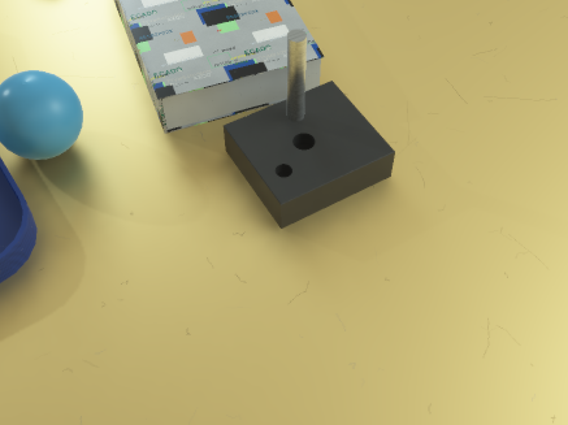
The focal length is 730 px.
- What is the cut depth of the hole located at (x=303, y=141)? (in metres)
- 0.011 meters
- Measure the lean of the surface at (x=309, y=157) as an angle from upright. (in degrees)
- 90°
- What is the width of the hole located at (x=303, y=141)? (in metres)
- 0.014 meters
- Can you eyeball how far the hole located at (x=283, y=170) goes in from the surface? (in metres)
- 0.008 meters
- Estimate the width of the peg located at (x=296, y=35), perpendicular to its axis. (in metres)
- 0.011 meters
